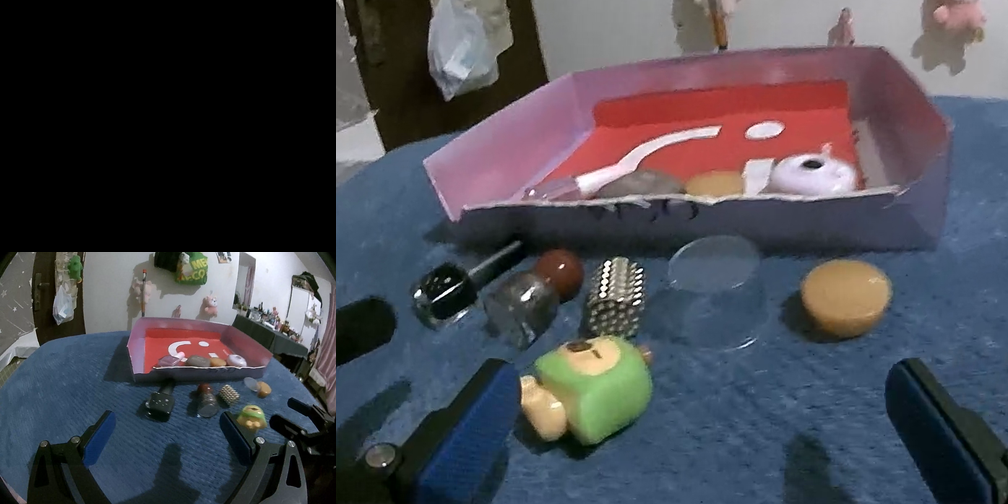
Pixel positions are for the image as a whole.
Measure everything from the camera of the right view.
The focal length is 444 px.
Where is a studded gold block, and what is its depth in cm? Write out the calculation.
Location: (615, 299)
Opposite edges: (589, 293), (644, 301)
Size in the image = √((644 − 589)² + (301 − 293)²) = 56 px
Actual size ≈ 2.4 cm
Depth = focal length × actual size ÷ size in the image = 444 × 2.4 ÷ 56 = 19.0 cm
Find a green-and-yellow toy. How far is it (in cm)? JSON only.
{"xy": [589, 396], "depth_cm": 12.9}
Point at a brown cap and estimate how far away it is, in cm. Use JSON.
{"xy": [561, 275], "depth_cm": 21.2}
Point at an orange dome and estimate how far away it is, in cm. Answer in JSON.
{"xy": [846, 299], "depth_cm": 17.2}
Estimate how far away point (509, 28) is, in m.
1.229
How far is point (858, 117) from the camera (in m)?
0.381
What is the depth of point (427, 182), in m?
0.425
